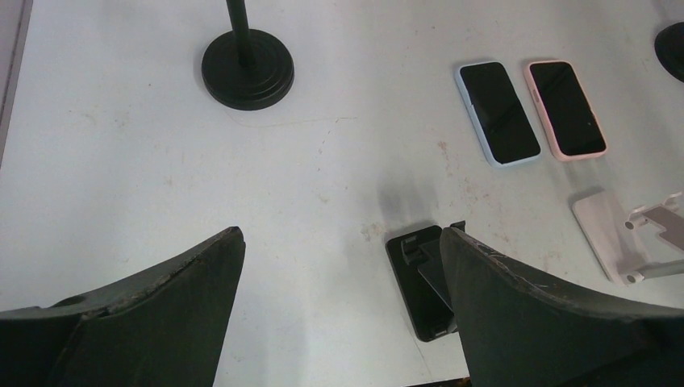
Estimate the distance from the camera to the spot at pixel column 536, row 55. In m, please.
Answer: 0.509 meters
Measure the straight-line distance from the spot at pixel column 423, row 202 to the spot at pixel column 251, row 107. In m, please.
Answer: 0.238 meters
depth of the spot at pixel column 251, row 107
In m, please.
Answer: 0.419 meters
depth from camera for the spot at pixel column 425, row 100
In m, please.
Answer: 0.460 meters
